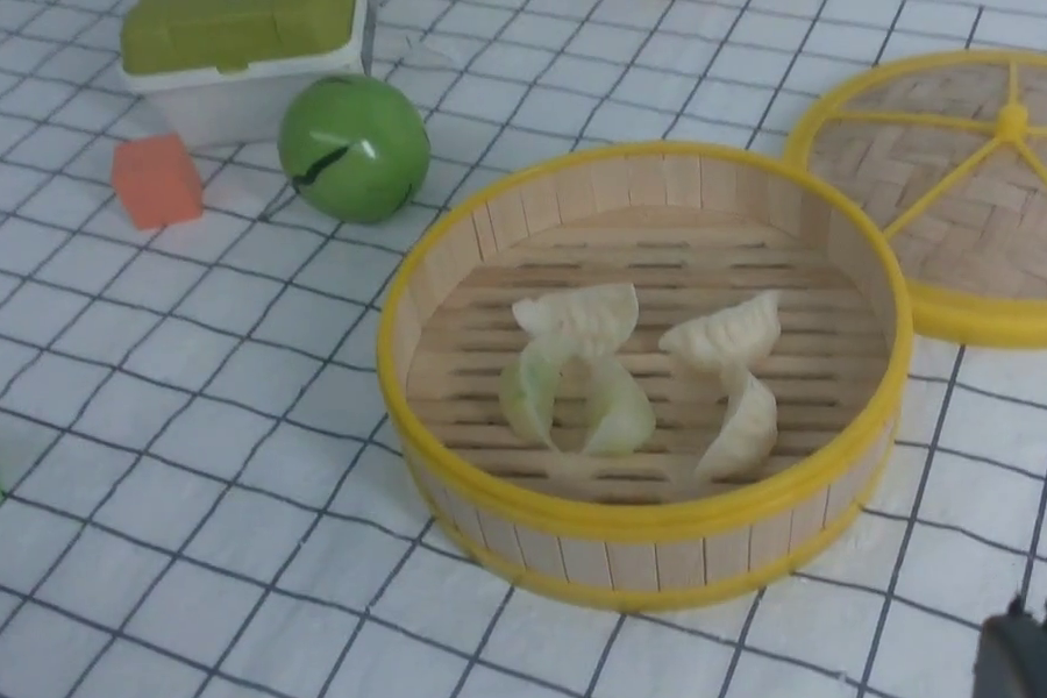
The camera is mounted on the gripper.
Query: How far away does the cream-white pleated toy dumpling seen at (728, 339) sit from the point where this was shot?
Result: 0.442 m
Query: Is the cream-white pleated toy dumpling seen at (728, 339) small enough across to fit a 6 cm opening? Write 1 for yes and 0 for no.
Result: 1
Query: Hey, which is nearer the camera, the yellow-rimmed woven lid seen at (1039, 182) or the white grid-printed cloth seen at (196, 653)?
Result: the white grid-printed cloth
